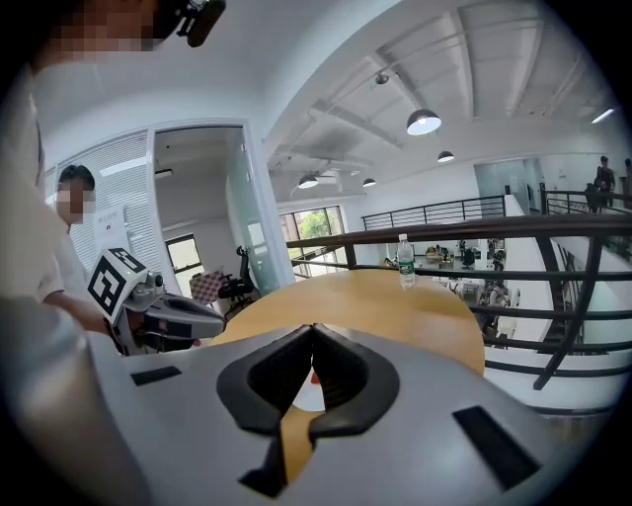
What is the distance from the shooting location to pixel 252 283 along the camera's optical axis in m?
2.137

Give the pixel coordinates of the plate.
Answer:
(307, 394)

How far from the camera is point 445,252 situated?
3.970 meters

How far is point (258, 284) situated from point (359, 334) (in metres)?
2.102

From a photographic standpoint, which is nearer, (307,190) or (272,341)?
(272,341)

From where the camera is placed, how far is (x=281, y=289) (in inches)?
35.84

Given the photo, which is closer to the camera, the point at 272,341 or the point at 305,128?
the point at 272,341

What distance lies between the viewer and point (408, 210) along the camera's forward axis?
4576mm

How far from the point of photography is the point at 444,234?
1.698 feet

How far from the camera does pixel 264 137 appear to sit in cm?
116.3

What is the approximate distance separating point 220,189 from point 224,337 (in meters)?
3.596

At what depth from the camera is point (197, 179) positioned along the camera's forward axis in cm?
264.5

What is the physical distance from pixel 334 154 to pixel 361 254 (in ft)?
11.730

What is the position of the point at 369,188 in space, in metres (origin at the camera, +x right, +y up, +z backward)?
(2.051, 2.361, -5.357)

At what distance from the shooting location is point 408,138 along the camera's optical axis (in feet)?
11.580

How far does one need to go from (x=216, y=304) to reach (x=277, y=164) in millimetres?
3597

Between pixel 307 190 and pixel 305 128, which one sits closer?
pixel 305 128

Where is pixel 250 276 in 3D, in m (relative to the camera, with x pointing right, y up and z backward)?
(-1.042, -0.425, -2.194)
